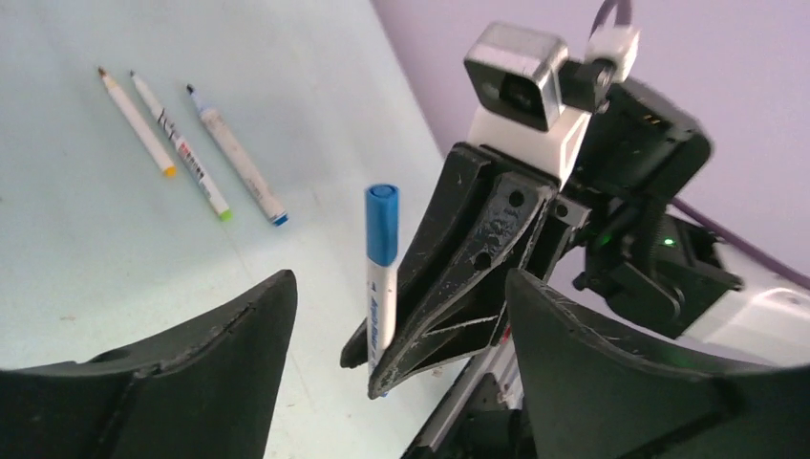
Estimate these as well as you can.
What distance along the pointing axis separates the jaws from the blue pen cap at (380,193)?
About 0.020 m
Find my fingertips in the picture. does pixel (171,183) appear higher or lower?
Higher
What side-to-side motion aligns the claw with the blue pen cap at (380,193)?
Left: 0.007 m
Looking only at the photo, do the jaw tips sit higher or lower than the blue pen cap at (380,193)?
Lower
